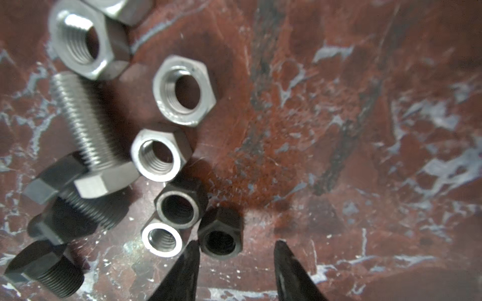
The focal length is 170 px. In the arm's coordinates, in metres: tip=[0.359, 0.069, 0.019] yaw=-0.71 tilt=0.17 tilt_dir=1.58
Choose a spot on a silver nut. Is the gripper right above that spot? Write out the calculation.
Silver nut: pixel (178, 67)
Where the gripper would land: (232, 248)
Offset right in the image ≈ -0.020 m
Offset up in the image ≈ 0.086 m
Image right, in the arm's axes = (cos(yaw), sin(yaw)) = (cos(-0.71), sin(-0.71)) = (0.758, -0.652)
Image up, in the arm's axes = (-sin(yaw), cos(yaw)) = (0.652, 0.758)
Move = offset right * image right + offset up * image up = -0.020 * (0.758, -0.652) + 0.086 * (0.652, 0.758) = (0.041, 0.078) m
Target = tip + move = (0.359, 0.069) + (0.041, 0.078) = (0.400, 0.147) m
Length of the move = sqrt(0.041^2 + 0.078^2) = 0.088 m
Lined up (within 0.02 m)? 0.088 >= 0.02, so no
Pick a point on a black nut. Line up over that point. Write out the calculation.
Black nut: pixel (221, 237)
Where the gripper would land: (232, 248)
Offset right in the image ≈ -0.007 m
Offset up in the image ≈ 0.002 m
Image right, in the arm's axes = (cos(yaw), sin(yaw)) = (cos(-0.71), sin(-0.71)) = (0.758, -0.652)
Image up, in the arm's axes = (-sin(yaw), cos(yaw)) = (0.652, 0.758)
Move = offset right * image right + offset up * image up = -0.007 * (0.758, -0.652) + 0.002 * (0.652, 0.758) = (-0.004, 0.006) m
Target = tip + move = (0.359, 0.069) + (-0.004, 0.006) = (0.355, 0.075) m
Length of the move = sqrt((-0.004)^2 + 0.006^2) = 0.007 m
Lined up before moving (within 0.02 m)? 0.007 < 0.02, so yes
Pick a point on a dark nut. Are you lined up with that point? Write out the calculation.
Dark nut: pixel (61, 225)
Where the gripper would land: (232, 248)
Offset right in the image ≈ -0.087 m
Offset up in the image ≈ 0.018 m
Image right, in the arm's axes = (cos(yaw), sin(yaw)) = (cos(-0.71), sin(-0.71)) = (0.758, -0.652)
Image up, in the arm's axes = (-sin(yaw), cos(yaw)) = (0.652, 0.758)
Move = offset right * image right + offset up * image up = -0.087 * (0.758, -0.652) + 0.018 * (0.652, 0.758) = (-0.054, 0.070) m
Target = tip + move = (0.359, 0.069) + (-0.054, 0.070) = (0.305, 0.139) m
Length of the move = sqrt((-0.054)^2 + 0.070^2) = 0.088 m
Lined up (within 0.02 m)? 0.088 >= 0.02, so no
